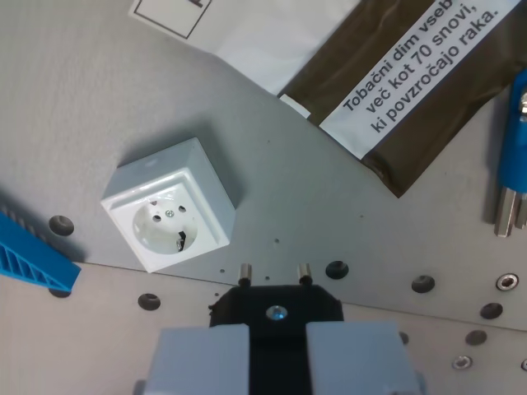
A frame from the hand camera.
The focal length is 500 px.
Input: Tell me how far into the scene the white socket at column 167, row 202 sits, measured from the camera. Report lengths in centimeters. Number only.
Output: 32.4
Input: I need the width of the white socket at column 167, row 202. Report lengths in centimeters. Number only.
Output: 7.4
